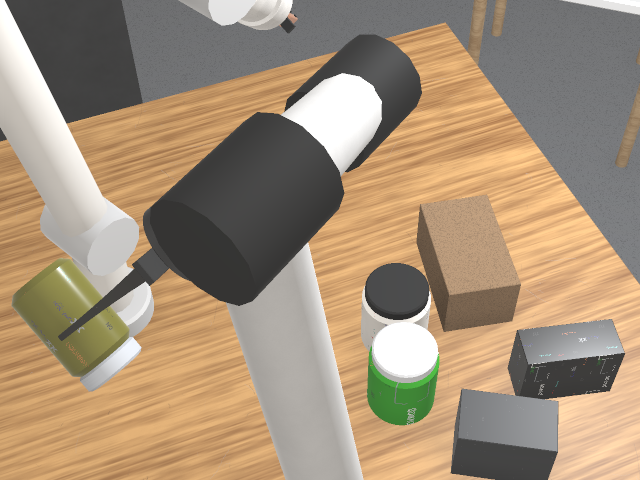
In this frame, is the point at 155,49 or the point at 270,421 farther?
the point at 155,49

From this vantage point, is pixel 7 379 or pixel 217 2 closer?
pixel 217 2

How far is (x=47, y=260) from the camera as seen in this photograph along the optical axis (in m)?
1.333

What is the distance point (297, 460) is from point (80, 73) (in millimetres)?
1647

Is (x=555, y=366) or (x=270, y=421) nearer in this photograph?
(x=270, y=421)

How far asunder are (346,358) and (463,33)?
161.7cm

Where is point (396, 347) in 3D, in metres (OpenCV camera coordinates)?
(0.085, 0.120, 1.108)

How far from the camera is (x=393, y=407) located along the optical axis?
113.3cm

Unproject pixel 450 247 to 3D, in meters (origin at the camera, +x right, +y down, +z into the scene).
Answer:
(0.162, 0.009, 1.234)

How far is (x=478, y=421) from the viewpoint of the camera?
1075 mm

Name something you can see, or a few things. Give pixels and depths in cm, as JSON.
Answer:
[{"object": "jar", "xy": [63, 308], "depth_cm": 79.0}]

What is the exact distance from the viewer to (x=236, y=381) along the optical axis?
1.210m

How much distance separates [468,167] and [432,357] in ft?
1.360

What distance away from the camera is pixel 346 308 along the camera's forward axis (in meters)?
1.276

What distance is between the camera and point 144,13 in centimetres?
271.9

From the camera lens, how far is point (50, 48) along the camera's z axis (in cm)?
205.8

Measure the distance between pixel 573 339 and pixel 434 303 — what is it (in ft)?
0.664

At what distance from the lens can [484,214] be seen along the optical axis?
1267mm
